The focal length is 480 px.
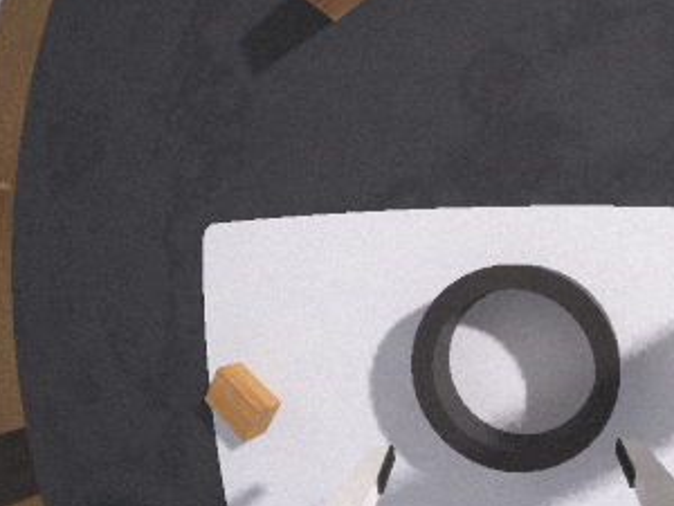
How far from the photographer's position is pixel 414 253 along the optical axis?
252mm

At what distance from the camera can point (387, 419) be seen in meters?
0.260

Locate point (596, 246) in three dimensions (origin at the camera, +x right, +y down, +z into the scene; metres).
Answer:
(0.119, -0.005, 0.202)

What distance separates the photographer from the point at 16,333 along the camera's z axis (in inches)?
22.12

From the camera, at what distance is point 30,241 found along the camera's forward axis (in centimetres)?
52.7

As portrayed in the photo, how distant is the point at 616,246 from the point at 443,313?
3.46 inches

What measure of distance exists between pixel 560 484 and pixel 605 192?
151mm

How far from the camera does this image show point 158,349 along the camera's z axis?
0.374 meters

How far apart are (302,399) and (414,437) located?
7.7 cm

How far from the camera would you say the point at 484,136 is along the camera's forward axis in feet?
0.775

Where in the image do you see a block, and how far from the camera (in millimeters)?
(241,401), 289 millimeters

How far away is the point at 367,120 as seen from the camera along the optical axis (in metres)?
0.273

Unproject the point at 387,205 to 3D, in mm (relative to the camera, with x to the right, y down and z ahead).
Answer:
(27, -26, 265)

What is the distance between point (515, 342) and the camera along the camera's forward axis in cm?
22.2
